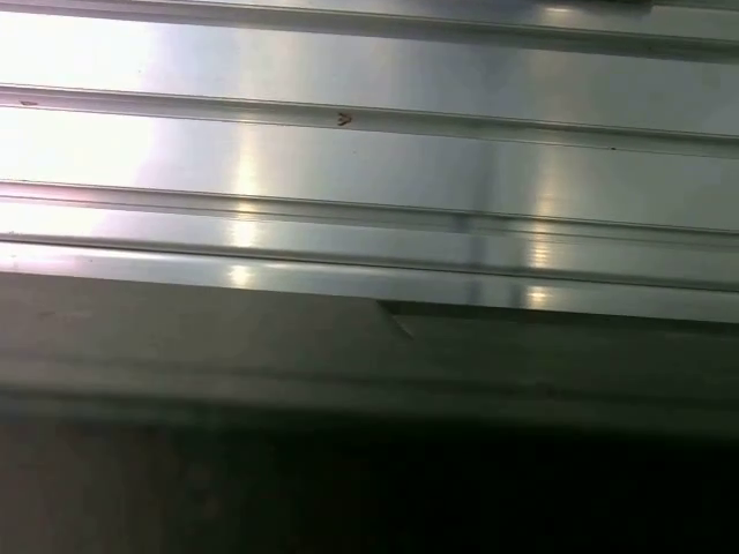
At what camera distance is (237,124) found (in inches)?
7.65

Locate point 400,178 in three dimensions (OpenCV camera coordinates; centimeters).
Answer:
(1.5, -4.6, 20.2)

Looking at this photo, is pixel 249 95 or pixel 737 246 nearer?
pixel 249 95

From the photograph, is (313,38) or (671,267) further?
(671,267)

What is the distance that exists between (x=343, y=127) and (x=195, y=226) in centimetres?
8.0

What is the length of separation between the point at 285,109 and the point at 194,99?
1.50 inches

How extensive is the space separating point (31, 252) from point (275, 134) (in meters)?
0.124

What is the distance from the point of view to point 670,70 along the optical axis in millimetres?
191

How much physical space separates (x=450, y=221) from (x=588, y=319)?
0.265 feet

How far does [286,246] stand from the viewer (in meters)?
0.210

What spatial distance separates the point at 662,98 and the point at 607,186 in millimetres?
40

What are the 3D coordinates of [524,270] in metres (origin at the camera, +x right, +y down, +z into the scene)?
(0.075, -0.005, 0.218)

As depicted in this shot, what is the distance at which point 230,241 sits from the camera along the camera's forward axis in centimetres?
20.8

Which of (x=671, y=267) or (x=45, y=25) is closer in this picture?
(x=45, y=25)

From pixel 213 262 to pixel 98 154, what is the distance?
6.5 centimetres

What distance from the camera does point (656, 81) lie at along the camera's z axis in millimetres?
190

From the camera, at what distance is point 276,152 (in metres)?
0.198

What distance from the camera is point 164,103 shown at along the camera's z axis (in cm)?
19.2

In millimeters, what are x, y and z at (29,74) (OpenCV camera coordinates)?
(-141, -87, 189)

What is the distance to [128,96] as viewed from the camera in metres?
0.191

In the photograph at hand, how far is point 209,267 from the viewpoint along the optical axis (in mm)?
210
